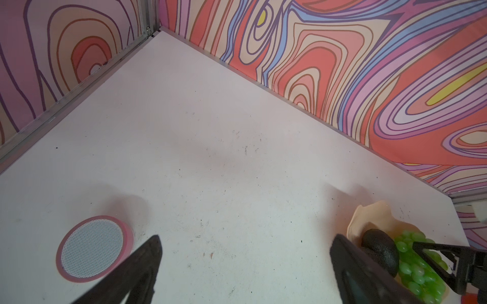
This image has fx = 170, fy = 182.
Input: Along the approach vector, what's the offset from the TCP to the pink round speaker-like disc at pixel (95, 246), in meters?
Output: 0.064
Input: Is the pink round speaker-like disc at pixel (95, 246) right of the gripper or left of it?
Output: left
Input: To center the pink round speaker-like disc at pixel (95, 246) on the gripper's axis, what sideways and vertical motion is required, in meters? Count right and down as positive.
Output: (-0.163, 0.085)
